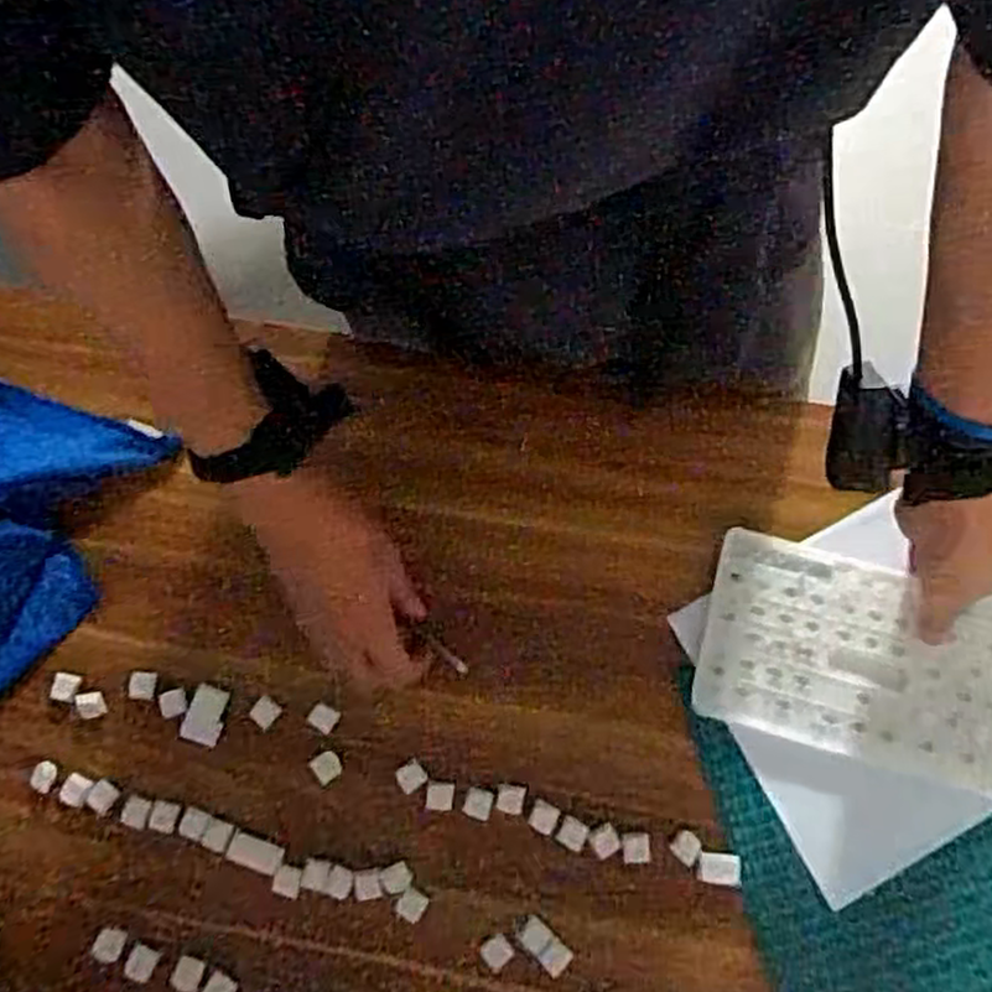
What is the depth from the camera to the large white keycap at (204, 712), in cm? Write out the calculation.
Edge pixels: (216, 687), (195, 744)
Real size across the view ≈ 4.3 cm
Apparent size = √((216 − 195)² + (744 − 687)²) = 61 px
Focal length ≈ 900 px
Depth = focal length × real size ÷ apparent size = 900 × 4.3 ÷ 61 = 63.4 cm
